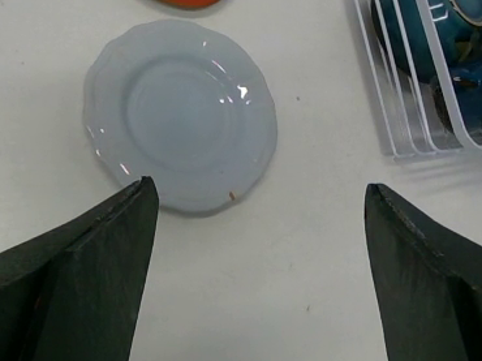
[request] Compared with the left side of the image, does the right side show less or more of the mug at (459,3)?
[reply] more
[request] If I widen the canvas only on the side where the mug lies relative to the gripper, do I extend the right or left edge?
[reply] right
